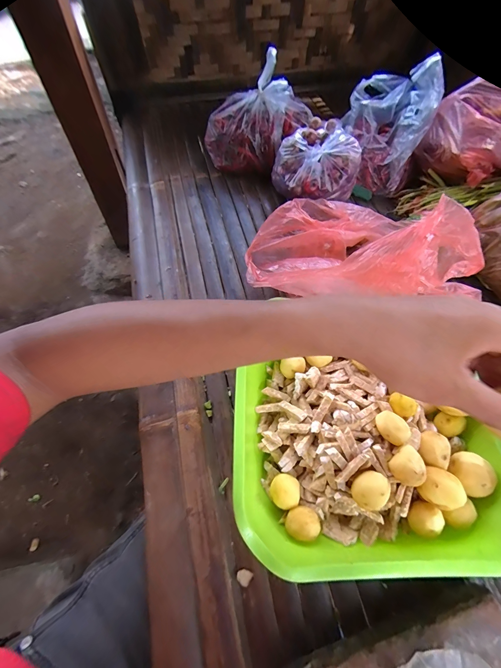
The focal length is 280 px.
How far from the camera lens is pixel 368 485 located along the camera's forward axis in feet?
0.862

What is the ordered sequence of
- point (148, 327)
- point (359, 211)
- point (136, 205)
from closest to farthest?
point (148, 327) → point (359, 211) → point (136, 205)

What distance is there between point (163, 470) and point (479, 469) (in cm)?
34.8

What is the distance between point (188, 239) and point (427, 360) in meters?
0.482

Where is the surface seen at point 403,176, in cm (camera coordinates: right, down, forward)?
(32.8, -33.6, 60.0)

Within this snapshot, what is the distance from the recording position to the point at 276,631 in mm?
284

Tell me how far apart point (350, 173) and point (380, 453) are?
47.8 cm

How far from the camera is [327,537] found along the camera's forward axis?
0.920ft

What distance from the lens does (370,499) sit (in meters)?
0.261

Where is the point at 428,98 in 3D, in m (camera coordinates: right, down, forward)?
(0.328, -0.434, 0.517)

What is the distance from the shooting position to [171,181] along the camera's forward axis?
24.46 inches

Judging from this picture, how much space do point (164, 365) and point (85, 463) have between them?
2.943 ft

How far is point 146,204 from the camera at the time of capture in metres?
0.578

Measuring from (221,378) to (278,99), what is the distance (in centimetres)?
55.9

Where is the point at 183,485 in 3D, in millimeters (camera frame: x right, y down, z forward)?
(-80, 182, 337)

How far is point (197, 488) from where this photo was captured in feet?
1.089

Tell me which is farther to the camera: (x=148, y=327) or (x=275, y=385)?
(x=275, y=385)

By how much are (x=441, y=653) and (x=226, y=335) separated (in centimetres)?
34.4

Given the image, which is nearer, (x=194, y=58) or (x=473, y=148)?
(x=473, y=148)

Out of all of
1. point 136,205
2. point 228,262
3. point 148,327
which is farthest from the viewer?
point 136,205

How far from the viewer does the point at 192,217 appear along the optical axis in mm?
574

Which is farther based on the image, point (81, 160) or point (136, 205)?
point (81, 160)

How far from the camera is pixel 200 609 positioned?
285 mm
